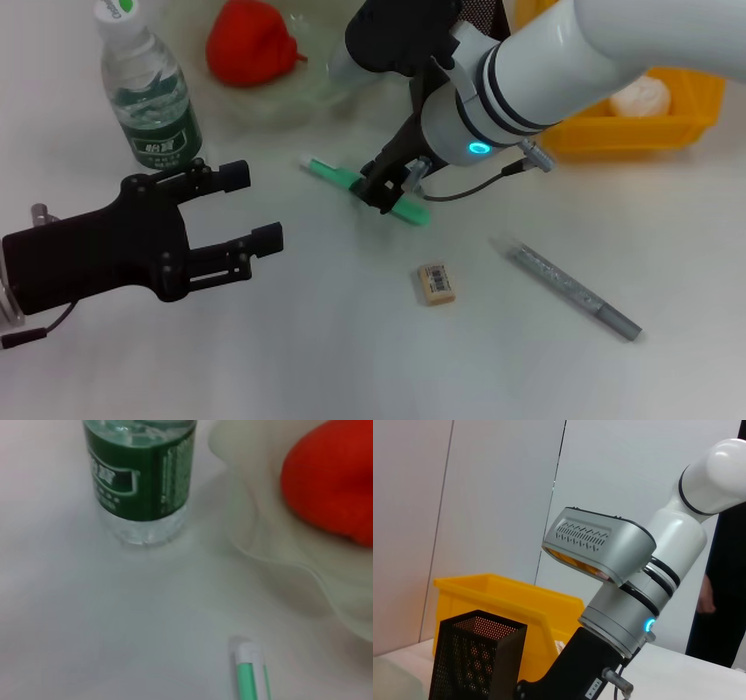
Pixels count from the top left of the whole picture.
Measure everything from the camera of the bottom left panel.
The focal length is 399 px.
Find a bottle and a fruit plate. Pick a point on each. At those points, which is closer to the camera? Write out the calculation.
Bottle: pixel (142, 480), depth ≈ 20.8 cm
Fruit plate: pixel (261, 539), depth ≈ 26.3 cm
Compare the depths: 20.8 < 26.3
Answer: bottle
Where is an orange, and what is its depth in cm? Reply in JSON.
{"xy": [333, 480], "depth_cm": 23.4}
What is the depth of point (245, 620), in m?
0.234
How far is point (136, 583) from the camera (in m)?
0.244
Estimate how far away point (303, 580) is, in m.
0.250
